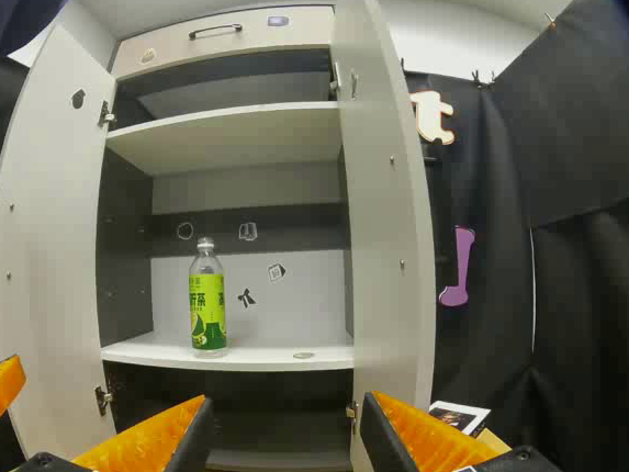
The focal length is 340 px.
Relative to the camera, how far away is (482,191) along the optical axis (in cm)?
103.1

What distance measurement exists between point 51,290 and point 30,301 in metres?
0.053

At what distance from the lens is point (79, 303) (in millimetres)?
452

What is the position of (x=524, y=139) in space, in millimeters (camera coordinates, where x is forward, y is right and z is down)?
(972, 790, -445)

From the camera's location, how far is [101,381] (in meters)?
0.461

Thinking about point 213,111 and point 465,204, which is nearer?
point 213,111

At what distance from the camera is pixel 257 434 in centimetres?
52.8

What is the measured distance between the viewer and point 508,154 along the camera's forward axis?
1.043 metres

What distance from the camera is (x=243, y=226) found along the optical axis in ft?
2.593

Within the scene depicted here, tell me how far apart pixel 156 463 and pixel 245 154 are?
2.333ft

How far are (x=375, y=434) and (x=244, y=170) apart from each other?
77.8 cm

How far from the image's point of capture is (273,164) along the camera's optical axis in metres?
0.793

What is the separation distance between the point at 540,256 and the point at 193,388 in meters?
1.195

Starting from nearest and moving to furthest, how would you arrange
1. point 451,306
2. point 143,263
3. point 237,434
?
point 237,434, point 143,263, point 451,306

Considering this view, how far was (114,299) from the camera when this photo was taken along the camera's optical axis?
1.884ft

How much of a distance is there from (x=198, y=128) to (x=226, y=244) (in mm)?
339

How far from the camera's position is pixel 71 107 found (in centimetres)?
40.9

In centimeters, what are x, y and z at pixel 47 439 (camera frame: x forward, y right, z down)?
(26.8, -39.9, 33.1)

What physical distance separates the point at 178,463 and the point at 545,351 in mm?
1236

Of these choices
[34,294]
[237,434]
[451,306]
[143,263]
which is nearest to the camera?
[34,294]

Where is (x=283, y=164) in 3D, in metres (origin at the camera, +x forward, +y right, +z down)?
(0.802, -0.071, -0.203)

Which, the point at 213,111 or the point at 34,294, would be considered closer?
the point at 34,294
